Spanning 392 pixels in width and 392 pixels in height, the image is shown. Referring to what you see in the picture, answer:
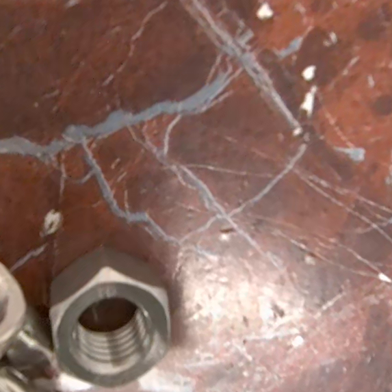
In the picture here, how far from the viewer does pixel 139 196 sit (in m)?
0.098

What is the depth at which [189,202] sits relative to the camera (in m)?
0.102

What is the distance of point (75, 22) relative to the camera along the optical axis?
0.083 meters

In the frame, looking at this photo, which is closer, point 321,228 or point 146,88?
point 146,88

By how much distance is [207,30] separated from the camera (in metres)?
0.091

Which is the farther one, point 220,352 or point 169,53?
point 220,352

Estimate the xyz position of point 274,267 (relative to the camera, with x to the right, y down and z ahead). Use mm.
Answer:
(17, 15, 114)

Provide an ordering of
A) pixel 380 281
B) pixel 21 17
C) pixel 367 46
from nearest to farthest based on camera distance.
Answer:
1. pixel 21 17
2. pixel 367 46
3. pixel 380 281

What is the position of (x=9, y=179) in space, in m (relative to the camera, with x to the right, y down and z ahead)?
(-0.038, -0.003, 0.088)

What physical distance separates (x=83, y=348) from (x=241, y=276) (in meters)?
0.040

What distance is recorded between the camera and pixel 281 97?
0.101 metres

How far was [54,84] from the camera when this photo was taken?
0.085 metres

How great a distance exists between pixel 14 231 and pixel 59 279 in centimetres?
1.4

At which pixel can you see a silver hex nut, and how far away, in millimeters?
(109, 322), 104 millimeters

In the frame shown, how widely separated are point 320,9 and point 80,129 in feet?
0.174

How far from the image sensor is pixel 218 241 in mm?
107

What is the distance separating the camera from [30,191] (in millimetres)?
90

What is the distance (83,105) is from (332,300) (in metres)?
0.076
